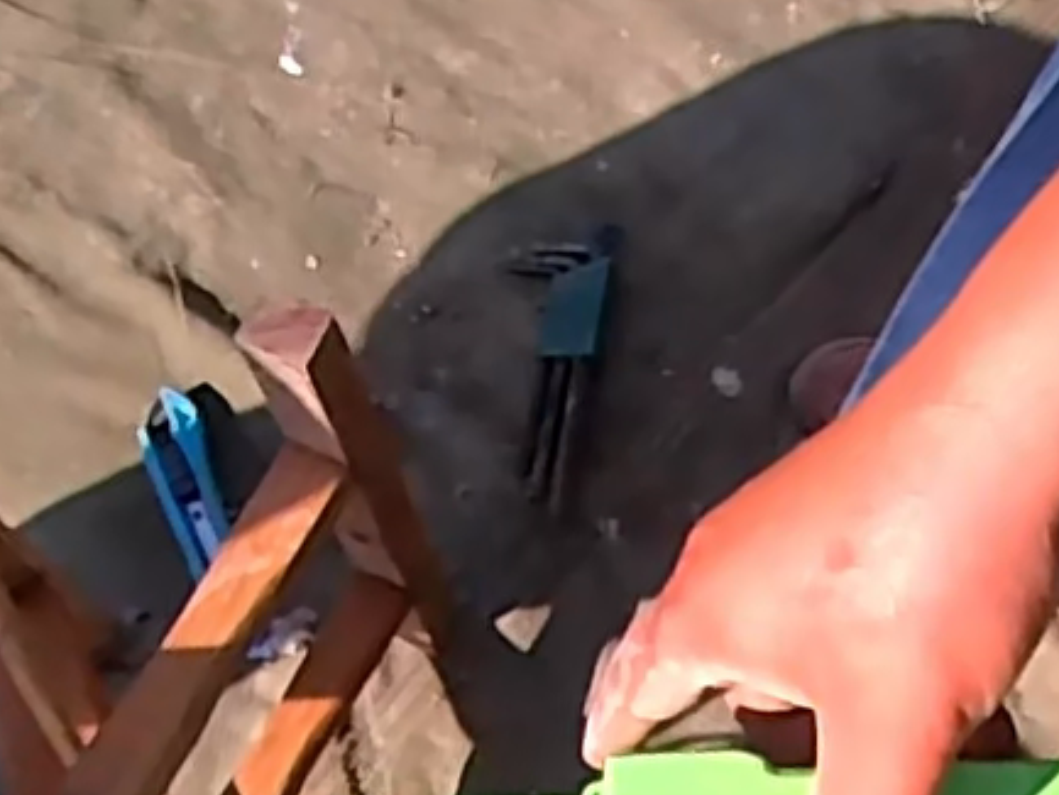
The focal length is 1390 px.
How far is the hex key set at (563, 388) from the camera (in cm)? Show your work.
Endpoints: (559, 245), (559, 511)
Actual size ≈ 15.2 cm
Size in pixels = 511 − 245 = 266 px
Distance from the camera = focal length × actual size / size in pixels = 1390 × 15.2 / 266 = 79.4 cm
